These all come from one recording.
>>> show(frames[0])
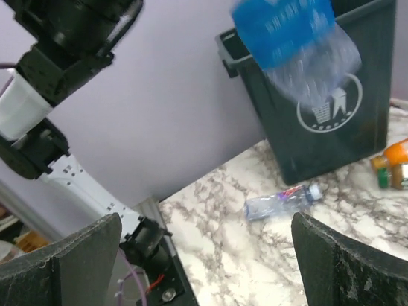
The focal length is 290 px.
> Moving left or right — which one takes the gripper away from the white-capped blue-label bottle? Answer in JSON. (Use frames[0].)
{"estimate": "left"}
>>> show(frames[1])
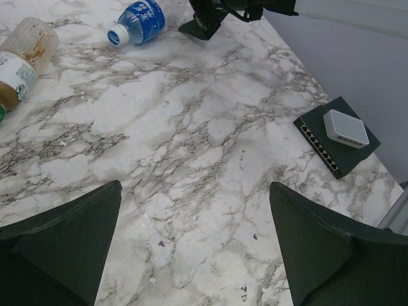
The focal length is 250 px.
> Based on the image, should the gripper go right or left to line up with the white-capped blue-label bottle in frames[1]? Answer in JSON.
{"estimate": "left"}
